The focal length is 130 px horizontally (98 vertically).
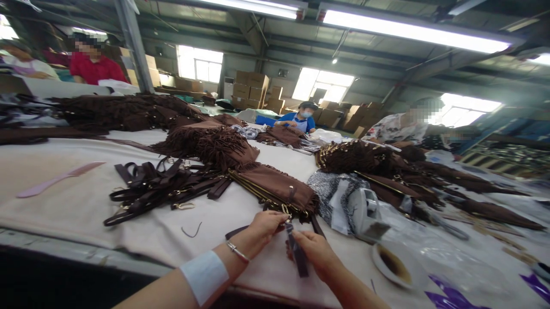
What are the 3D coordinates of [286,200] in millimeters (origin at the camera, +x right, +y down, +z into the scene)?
(47, 198, 439)

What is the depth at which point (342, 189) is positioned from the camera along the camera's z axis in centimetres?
59.2

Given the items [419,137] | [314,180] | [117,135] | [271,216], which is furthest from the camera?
[419,137]

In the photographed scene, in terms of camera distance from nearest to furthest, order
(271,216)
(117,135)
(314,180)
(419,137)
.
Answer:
1. (271,216)
2. (314,180)
3. (117,135)
4. (419,137)

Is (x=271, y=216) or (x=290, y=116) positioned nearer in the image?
(x=271, y=216)

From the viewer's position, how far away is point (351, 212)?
49.5cm

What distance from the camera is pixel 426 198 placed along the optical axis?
2.293 ft

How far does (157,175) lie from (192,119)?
800mm

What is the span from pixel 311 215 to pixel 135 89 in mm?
2234

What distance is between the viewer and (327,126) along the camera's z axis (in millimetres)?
7191

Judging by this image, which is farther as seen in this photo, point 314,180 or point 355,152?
point 355,152

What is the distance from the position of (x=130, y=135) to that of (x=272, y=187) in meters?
0.957

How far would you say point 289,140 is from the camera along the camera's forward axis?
113.3cm

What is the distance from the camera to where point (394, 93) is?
6.272 metres

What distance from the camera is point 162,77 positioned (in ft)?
22.264

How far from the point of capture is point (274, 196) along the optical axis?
0.460m

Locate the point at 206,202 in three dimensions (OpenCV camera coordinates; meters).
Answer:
(-0.224, 0.215, 0.454)

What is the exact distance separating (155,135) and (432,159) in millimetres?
2739

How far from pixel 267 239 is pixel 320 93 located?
7166 mm

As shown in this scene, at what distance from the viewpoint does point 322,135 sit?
1438 mm

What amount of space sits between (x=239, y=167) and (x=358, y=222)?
50.9 centimetres

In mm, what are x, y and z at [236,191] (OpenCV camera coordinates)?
(-144, 192, 526)

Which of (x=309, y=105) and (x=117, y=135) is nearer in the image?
(x=117, y=135)
